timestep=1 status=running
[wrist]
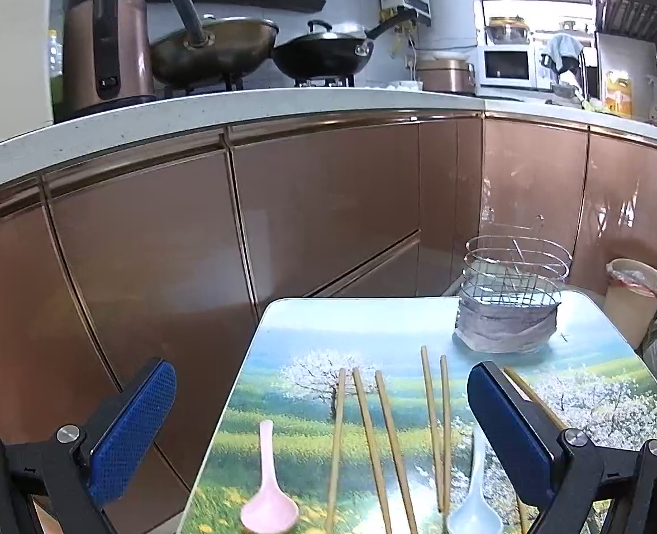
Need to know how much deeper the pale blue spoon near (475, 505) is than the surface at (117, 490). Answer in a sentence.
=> The difference in camera distance, the pale blue spoon near (475, 505) minus the surface at (117, 490), is 173 millimeters.
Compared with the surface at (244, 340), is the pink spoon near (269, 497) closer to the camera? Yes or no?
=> Yes
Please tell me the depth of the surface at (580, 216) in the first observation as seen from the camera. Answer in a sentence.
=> The camera sees the surface at (580, 216) in the first observation at a depth of 1064 millimeters.
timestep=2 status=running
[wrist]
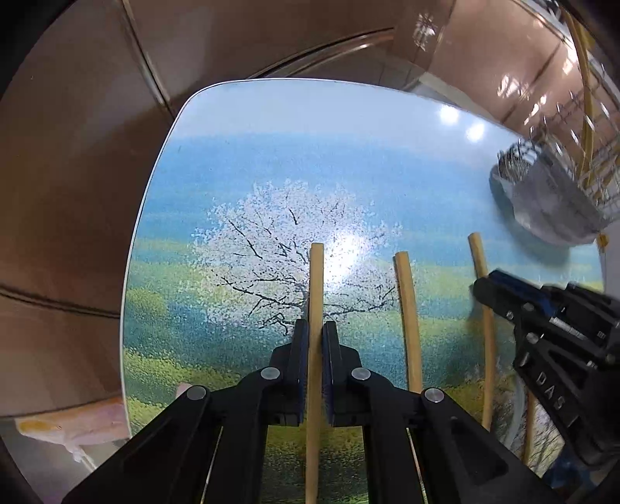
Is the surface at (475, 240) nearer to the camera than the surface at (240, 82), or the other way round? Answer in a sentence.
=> Checking the surface at (240, 82) against the surface at (475, 240), the one with less depth is the surface at (475, 240).
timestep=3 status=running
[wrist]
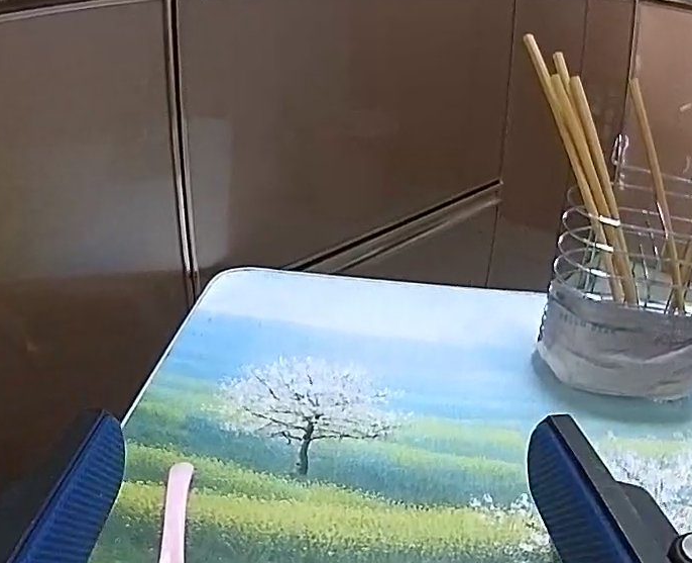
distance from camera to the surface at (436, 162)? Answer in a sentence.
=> The camera sees the surface at (436, 162) at a depth of 803 millimeters.
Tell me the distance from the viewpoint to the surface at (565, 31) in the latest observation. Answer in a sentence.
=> The surface at (565, 31) in the latest observation has a depth from the camera of 961 millimeters.
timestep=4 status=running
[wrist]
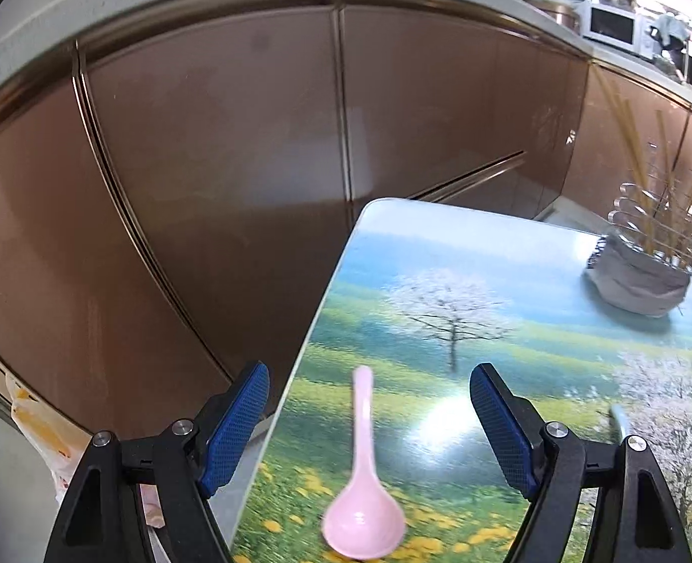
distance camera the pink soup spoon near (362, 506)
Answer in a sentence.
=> The scene depth at the pink soup spoon near (362, 506) is 155 millimeters.
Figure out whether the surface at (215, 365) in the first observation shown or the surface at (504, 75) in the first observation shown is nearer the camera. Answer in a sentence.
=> Measured from the camera, the closer of the surface at (504, 75) in the first observation shown and the surface at (215, 365) in the first observation shown is the surface at (215, 365) in the first observation shown.
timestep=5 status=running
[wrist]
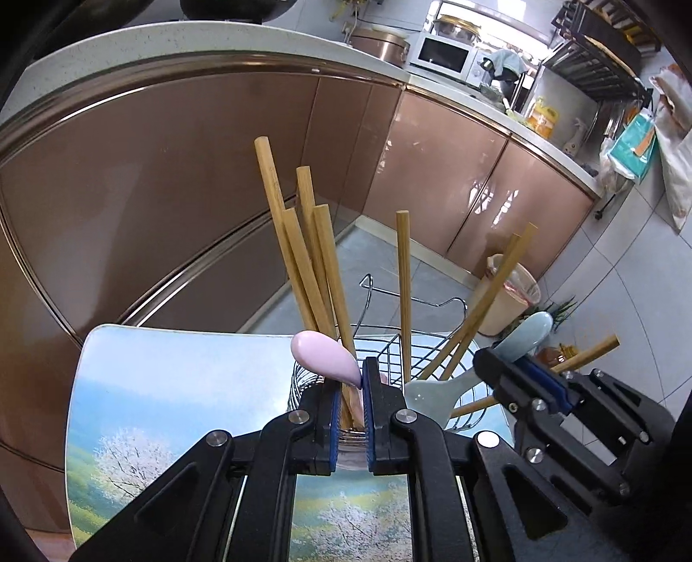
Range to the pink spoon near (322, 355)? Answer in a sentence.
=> From the look of it, the pink spoon near (322, 355) is 88 millimeters from the camera.
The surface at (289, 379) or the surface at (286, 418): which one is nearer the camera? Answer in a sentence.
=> Of the surface at (289, 379) and the surface at (286, 418), the camera is closer to the surface at (286, 418).
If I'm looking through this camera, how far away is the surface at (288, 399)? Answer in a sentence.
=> The estimated depth of the surface at (288, 399) from the camera is 267 millimeters.
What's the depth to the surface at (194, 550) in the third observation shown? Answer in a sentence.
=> Along the camera's viewing axis, the surface at (194, 550) in the third observation shown is 314 millimeters out.
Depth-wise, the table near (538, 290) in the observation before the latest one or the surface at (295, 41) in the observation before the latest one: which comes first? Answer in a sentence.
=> From the camera's viewpoint, the closer of the table near (538, 290) in the observation before the latest one and the surface at (295, 41) in the observation before the latest one is the surface at (295, 41) in the observation before the latest one.
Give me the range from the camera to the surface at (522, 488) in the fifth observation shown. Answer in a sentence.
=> The distance between the lens and the surface at (522, 488) in the fifth observation shown is 45 millimeters.
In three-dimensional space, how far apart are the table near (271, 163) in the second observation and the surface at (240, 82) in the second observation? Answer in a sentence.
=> Measured in 3D, the distance from the table near (271, 163) in the second observation to the surface at (240, 82) in the second observation is 120 millimeters.
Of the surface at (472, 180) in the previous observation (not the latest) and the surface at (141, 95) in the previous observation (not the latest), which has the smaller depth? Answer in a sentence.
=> Between the surface at (472, 180) in the previous observation (not the latest) and the surface at (141, 95) in the previous observation (not the latest), the one that comes first in depth is the surface at (141, 95) in the previous observation (not the latest).
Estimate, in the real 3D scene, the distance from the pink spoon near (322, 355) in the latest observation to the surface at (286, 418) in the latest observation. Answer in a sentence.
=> Between the pink spoon near (322, 355) in the latest observation and the surface at (286, 418) in the latest observation, the distance is 24 millimeters.
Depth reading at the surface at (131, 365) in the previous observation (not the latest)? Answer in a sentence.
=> Looking through the camera, the surface at (131, 365) in the previous observation (not the latest) is about 312 millimeters away.
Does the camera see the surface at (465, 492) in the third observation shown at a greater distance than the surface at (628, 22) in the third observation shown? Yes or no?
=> No
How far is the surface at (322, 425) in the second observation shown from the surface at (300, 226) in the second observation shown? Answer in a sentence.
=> The surface at (322, 425) in the second observation shown and the surface at (300, 226) in the second observation shown are 119 millimeters apart.
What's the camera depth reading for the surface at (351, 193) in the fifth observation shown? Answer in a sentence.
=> The camera sees the surface at (351, 193) in the fifth observation shown at a depth of 969 millimeters.
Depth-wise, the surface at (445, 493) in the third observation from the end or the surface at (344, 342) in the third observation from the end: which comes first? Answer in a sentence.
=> When the surface at (445, 493) in the third observation from the end and the surface at (344, 342) in the third observation from the end are compared by distance to the camera, the closer is the surface at (445, 493) in the third observation from the end.
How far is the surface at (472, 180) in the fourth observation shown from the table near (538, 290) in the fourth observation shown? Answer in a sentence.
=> From the surface at (472, 180) in the fourth observation shown to the table near (538, 290) in the fourth observation shown it is 360 millimeters.
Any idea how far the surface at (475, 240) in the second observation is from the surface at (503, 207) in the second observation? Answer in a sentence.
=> Between the surface at (475, 240) in the second observation and the surface at (503, 207) in the second observation, the distance is 62 millimeters.
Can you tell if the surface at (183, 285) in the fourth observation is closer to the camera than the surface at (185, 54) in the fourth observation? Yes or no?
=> No
